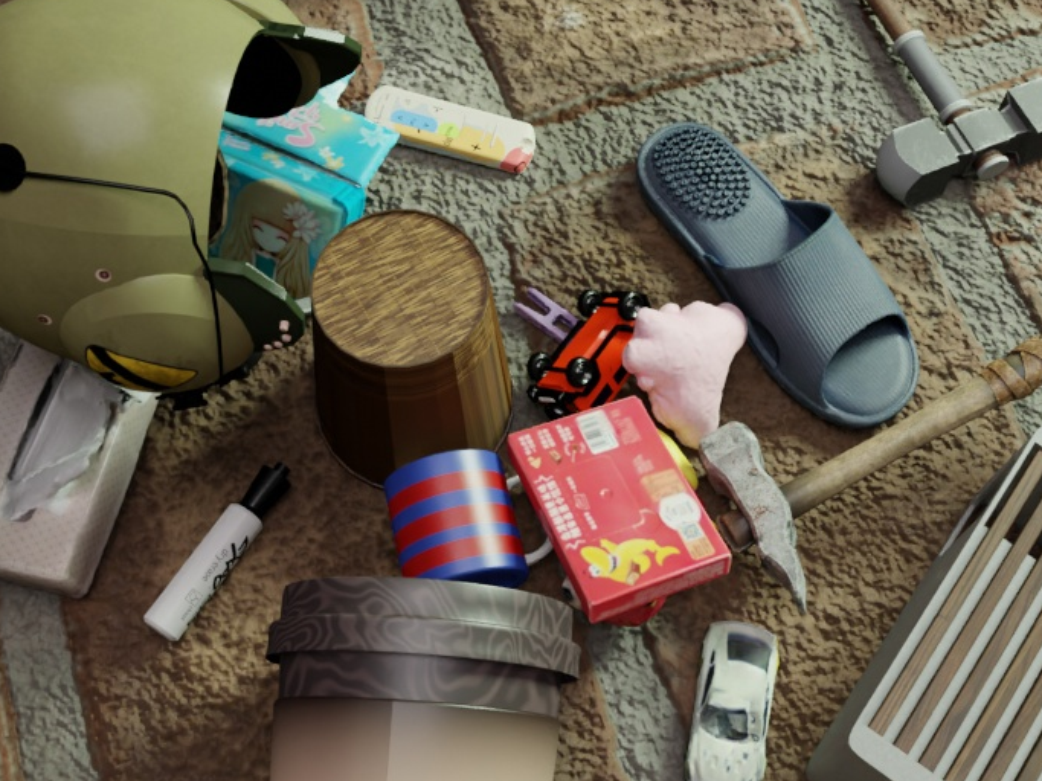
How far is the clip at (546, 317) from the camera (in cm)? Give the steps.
Edge pixels: (516, 297), (572, 330)
True span parallel to the image plane: about 4.4 cm
Span in pixels = sqrt((572 - 516)^2 + (330 - 297)^2) = 65 px
Focal length: about 1400 px
Distance from the camera = focal length * true span / span in pixels = 1400 * 4.4 / 65 = 94.8 cm
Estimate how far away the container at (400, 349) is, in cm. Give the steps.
Edge pixels: (378, 212), (378, 487)
True span parallel to the image plane: about 16.8 cm
Span in pixels = 487 - 212 = 275 px
Distance from the camera = focal length * true span / span in pixels = 1400 * 16.8 / 275 = 85.5 cm
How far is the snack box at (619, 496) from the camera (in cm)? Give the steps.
Edge pixels: (543, 421), (655, 614)
True span parallel to the image plane: about 13.3 cm
Span in pixels = sqrt((655 - 543)^2 + (614 - 421)^2) = 223 px
Distance from the camera = focal length * true span / span in pixels = 1400 * 13.3 / 223 = 83.5 cm
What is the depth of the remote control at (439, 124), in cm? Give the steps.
Edge pixels: (365, 106), (534, 151)
True span parallel to the image plane: about 12.7 cm
Span in pixels = sqrt((534 - 365)^2 + (151 - 106)^2) = 175 px
Distance from the camera = focal length * true span / span in pixels = 1400 * 12.7 / 175 = 101.6 cm
